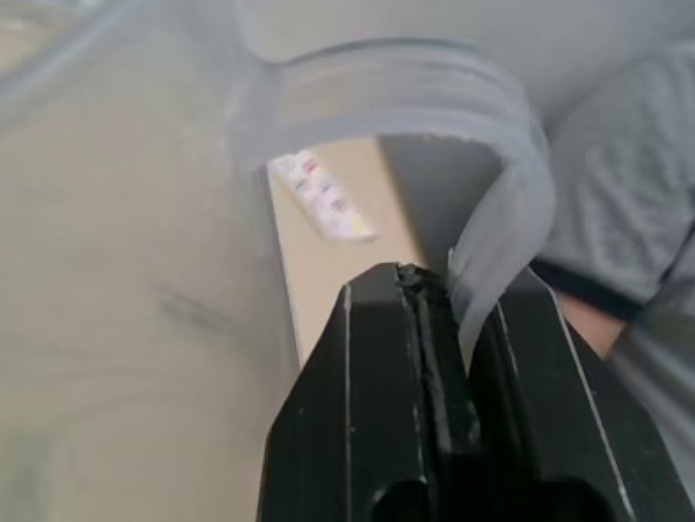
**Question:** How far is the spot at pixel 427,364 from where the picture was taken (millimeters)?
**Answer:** 66

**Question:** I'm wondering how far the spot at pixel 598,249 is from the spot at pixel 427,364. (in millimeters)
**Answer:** 525

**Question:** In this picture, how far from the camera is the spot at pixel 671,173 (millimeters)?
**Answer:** 576

